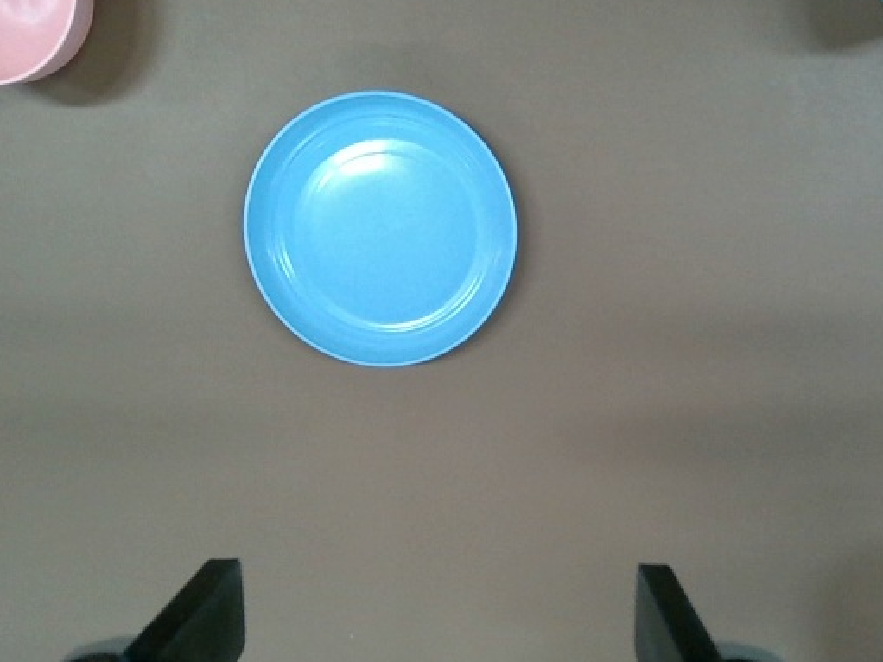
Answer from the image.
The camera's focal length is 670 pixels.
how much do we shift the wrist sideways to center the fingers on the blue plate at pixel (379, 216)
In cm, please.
6.9 cm to the left

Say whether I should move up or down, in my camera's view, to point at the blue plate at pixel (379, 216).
up

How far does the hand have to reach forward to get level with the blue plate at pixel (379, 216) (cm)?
35.2 cm

